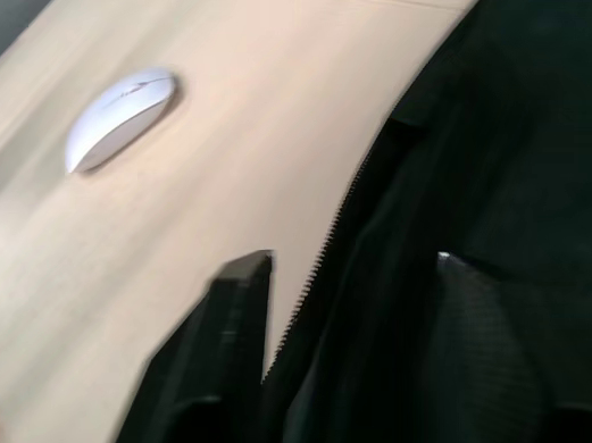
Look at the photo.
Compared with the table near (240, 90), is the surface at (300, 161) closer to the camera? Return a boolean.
true
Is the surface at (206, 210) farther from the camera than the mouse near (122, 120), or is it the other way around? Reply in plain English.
Ranking the surface at (206, 210) and the mouse near (122, 120) by depth, the farther comes out as the mouse near (122, 120).
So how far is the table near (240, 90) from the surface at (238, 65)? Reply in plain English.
The estimated distance from the surface at (238, 65) to the table near (240, 90) is 28 mm.
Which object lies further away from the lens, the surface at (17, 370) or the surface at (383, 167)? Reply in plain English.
Of the surface at (17, 370) and the surface at (383, 167), the one farther from the camera is the surface at (17, 370).
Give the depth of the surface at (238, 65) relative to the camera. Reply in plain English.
The surface at (238, 65) sits 314 mm from the camera.
